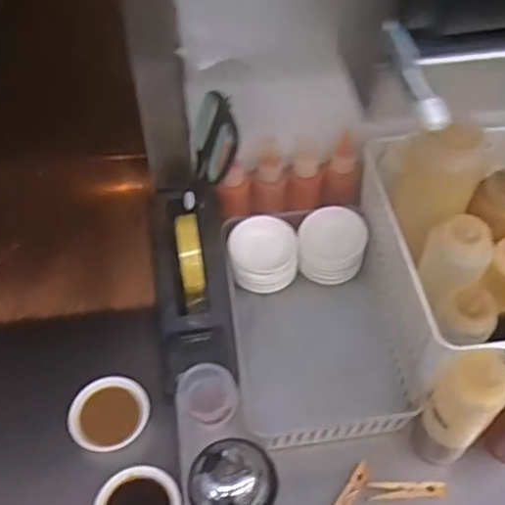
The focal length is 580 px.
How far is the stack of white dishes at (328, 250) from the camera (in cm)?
66.4
